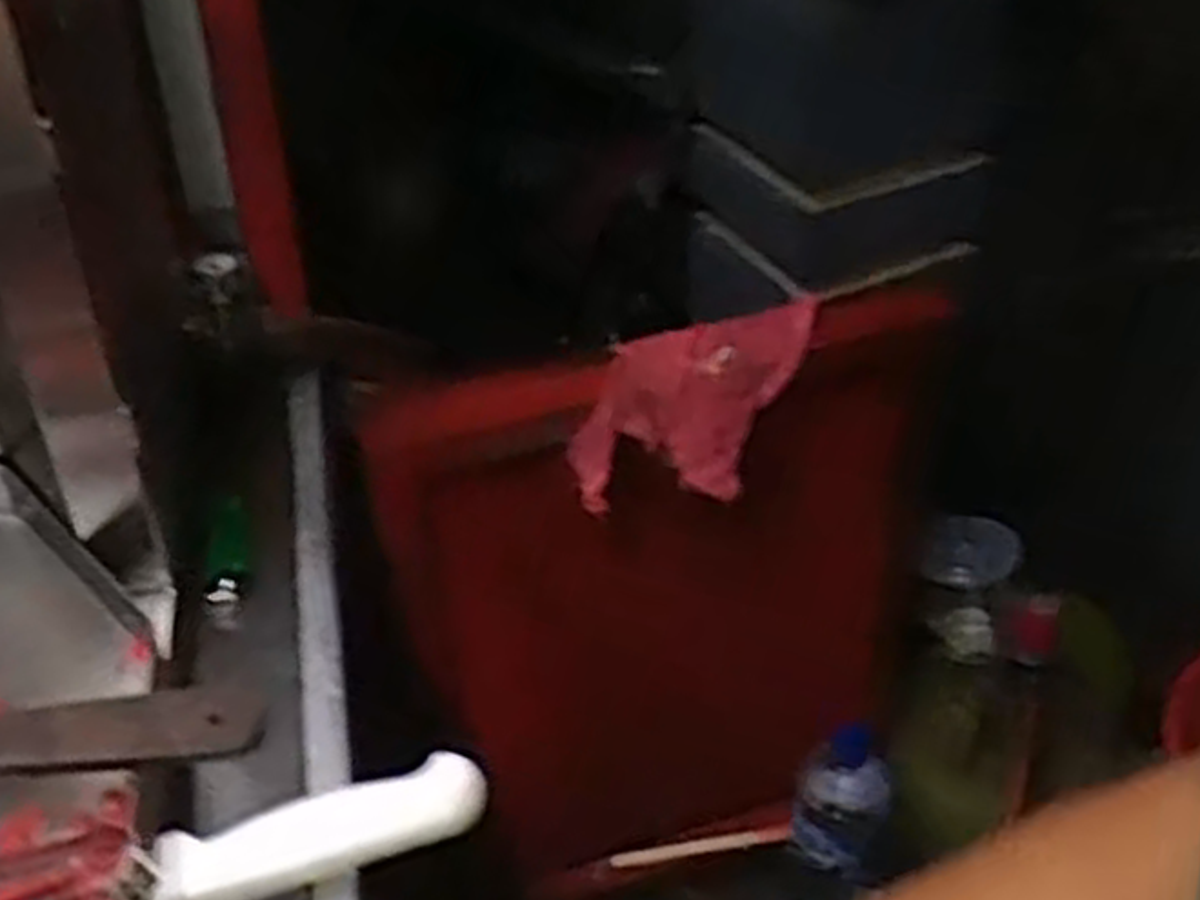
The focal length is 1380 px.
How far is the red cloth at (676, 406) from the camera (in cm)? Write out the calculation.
Opposite edges: (584, 509), (818, 301)
Physical span ≈ 22.0 cm
Span in the image = √((818 - 584)² + (509 - 301)²) = 313 px
Distance from the camera = focal length · physical span / span in the image = 1380 · 22.0 / 313 = 97.0 cm
